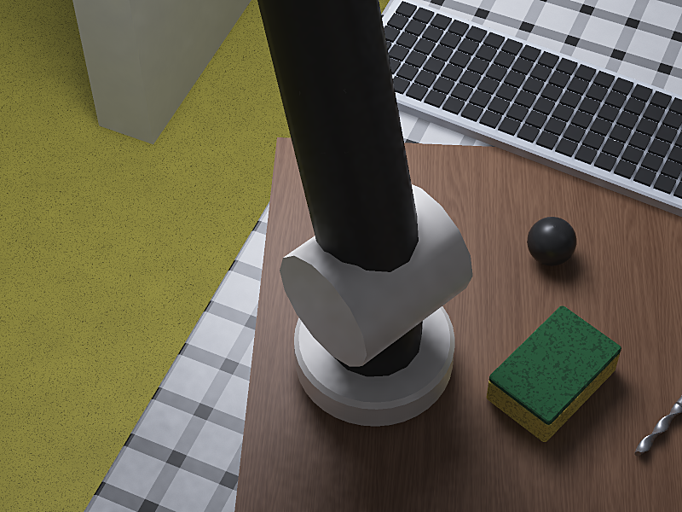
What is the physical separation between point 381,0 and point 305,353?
5.223 feet

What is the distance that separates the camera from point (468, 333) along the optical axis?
1225mm

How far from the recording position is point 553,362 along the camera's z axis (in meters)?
1.167

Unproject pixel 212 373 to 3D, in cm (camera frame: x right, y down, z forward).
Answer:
(-10.7, 9.8, 120.4)

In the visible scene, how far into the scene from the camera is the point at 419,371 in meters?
1.162

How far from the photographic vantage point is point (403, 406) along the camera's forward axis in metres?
1.151

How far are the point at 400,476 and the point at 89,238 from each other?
1296 millimetres

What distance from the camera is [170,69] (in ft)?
7.924

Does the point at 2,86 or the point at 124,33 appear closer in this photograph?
the point at 124,33

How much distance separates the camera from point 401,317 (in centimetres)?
107.3

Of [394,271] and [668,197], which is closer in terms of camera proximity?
[394,271]

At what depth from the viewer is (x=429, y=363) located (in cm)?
116.7

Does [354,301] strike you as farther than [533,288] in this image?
No

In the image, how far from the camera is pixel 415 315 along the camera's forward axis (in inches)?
42.65

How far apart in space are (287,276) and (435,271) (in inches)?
4.51

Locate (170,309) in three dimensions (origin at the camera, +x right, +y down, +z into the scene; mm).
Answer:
(-267, 83, 2260)

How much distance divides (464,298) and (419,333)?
0.111 meters
